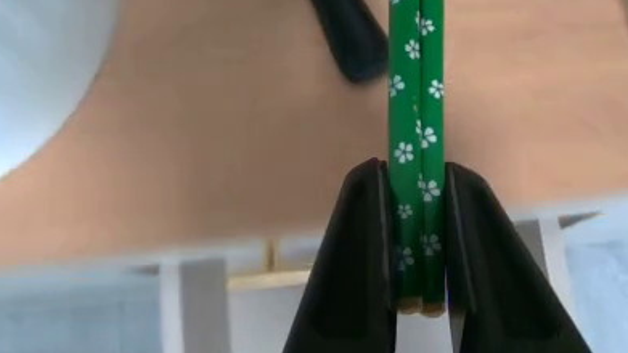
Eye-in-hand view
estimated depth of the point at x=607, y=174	19 centimeters
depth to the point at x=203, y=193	22 centimeters
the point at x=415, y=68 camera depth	14 centimeters
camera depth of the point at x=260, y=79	23 centimeters
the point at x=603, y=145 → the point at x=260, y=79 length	14 centimeters
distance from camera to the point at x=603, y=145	20 centimeters
